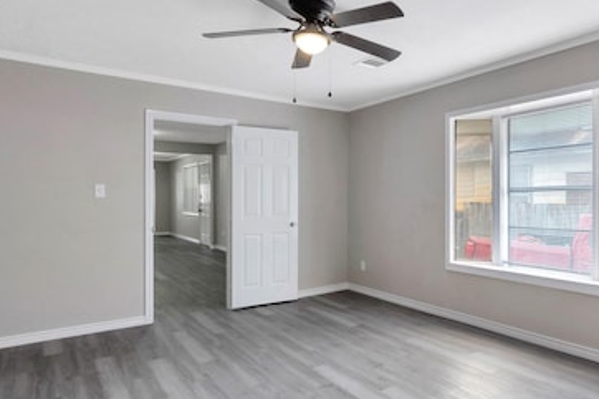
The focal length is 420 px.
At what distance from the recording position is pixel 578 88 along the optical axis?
119 inches

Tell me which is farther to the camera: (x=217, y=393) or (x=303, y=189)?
(x=303, y=189)

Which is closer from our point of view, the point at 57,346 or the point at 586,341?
the point at 586,341

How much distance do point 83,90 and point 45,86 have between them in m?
0.29

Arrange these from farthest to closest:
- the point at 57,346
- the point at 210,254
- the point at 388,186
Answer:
the point at 210,254 > the point at 388,186 > the point at 57,346

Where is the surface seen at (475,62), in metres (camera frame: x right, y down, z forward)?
(1.68, -1.31, 3.72)

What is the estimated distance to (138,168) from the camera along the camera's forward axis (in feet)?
15.9

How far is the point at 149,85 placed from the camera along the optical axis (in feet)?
16.0

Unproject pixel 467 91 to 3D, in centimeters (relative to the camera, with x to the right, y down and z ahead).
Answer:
(177, -113, 412)

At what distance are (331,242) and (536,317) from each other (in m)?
3.03

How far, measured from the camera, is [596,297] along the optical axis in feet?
9.61

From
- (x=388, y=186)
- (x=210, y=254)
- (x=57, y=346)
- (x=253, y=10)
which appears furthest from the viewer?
(x=210, y=254)

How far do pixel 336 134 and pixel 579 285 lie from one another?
12.3ft

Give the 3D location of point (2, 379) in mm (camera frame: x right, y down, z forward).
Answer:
(-2046, 1288, 3613)

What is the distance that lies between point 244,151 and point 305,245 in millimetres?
1473

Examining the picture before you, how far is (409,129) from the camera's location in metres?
4.91

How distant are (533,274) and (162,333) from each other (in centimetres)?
356

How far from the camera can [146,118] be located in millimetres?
4860

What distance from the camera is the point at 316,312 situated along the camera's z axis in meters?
4.92

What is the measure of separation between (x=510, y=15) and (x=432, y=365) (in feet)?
8.76

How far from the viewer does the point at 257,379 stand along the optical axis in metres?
3.22

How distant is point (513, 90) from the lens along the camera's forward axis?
11.8 ft
